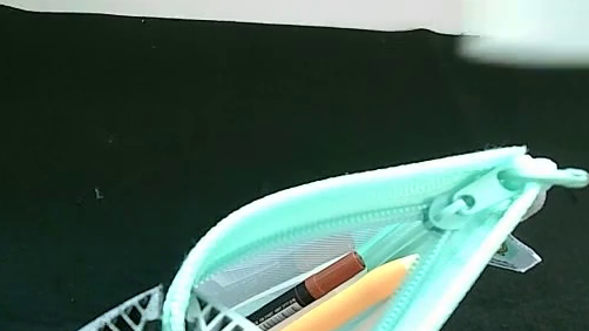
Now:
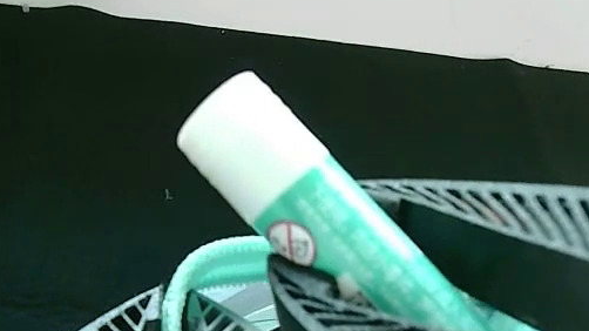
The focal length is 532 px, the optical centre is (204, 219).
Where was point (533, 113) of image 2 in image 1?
[452, 81]
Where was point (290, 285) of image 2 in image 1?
moved
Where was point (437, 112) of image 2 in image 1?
[360, 87]
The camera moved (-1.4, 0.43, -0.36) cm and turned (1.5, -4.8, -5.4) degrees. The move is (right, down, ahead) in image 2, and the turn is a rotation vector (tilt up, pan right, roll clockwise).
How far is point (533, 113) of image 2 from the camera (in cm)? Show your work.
Match in image 1: (452, 81)
Lens distortion: small
Corrected for the turn = (452, 81) rotated by (-1.5, 4.8, 5.4) degrees = (519, 117)
Disparity in x = 519 - 533 = -14 px
Pixels from centre = 519 - 204 = 315 px
Depth = (focal length × move right - pixels from centre × move ahead) / disparity = (532 × (-1.4) - 315 × (-0.36)) / (-14) = (-744.8 - (-113.4)) / (-14) = -631.4 / (-14) = 45.1 cm
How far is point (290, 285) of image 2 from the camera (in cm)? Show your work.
Match in image 1: it moved, so can't triangulate
Depth ≈ 12.3 cm
